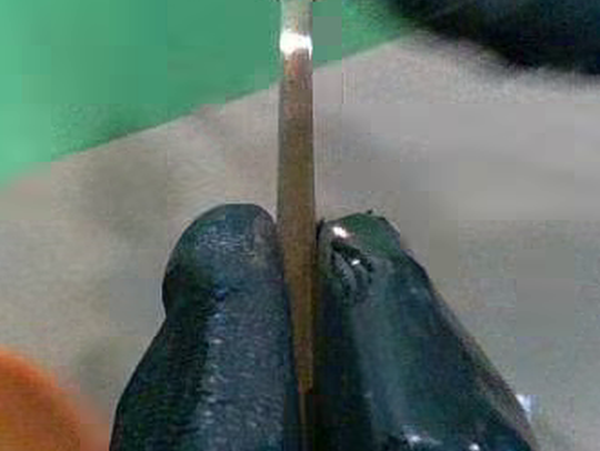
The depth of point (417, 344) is 6.9 cm.
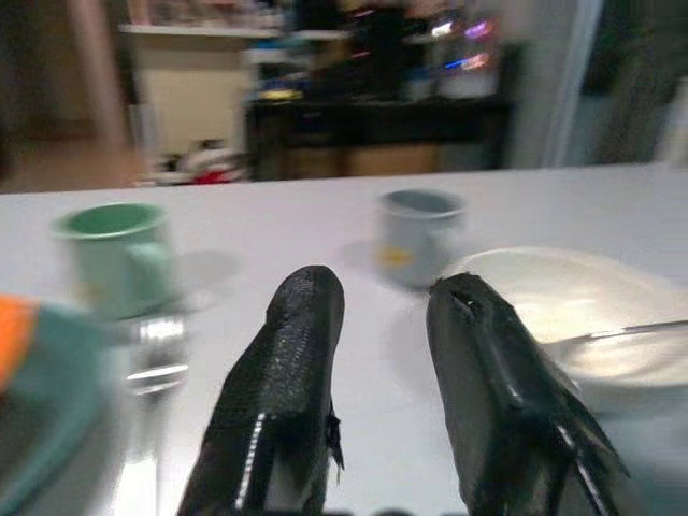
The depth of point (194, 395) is 28.4 cm.
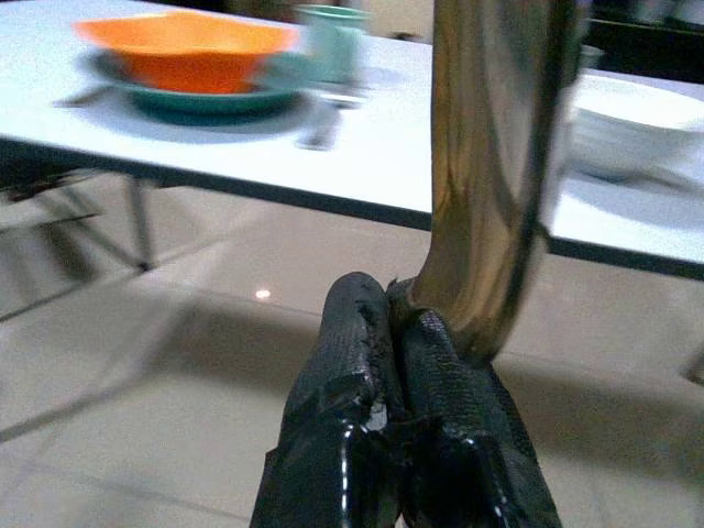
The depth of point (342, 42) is 53.0 cm.
